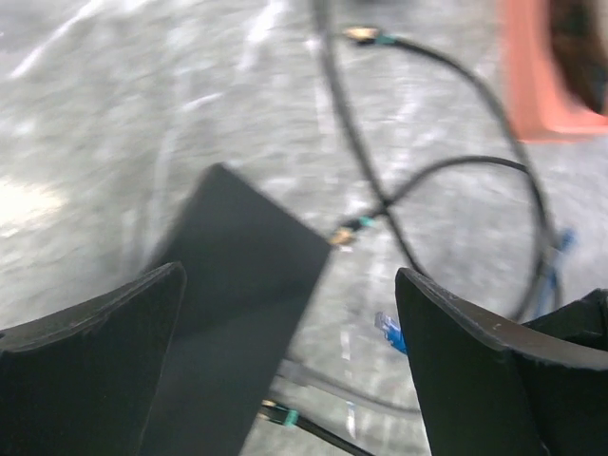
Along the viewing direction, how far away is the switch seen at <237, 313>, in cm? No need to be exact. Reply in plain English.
The camera is 22 cm from the switch seen at <237, 313>.
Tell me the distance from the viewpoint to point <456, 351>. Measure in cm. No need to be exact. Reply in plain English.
Roughly 9 cm.
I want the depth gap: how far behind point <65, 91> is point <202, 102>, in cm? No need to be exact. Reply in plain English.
Depth difference is 4 cm.
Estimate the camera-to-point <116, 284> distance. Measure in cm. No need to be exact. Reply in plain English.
Looks like 21 cm.
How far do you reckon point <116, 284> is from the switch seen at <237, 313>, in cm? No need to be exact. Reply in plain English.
About 7 cm.
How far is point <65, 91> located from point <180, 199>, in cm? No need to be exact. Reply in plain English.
Roughly 8 cm.
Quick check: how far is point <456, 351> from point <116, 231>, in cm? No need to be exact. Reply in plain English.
Just about 19 cm.
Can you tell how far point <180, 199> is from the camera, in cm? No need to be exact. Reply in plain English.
Around 23 cm.
